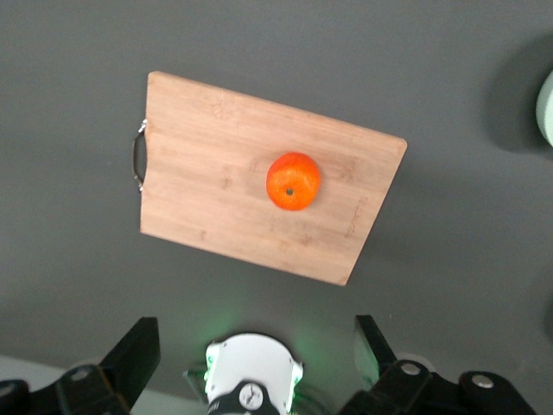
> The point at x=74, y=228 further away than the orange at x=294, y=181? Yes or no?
yes
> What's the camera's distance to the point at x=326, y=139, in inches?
Depth: 16.7 in.
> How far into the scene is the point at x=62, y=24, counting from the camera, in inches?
It's about 15.8 in away.
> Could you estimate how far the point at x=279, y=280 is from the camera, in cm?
Somewhere near 54.7 cm.
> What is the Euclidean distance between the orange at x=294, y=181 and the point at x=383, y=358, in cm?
About 29.2 cm apart.
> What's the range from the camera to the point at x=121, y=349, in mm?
I'd say 121 mm.
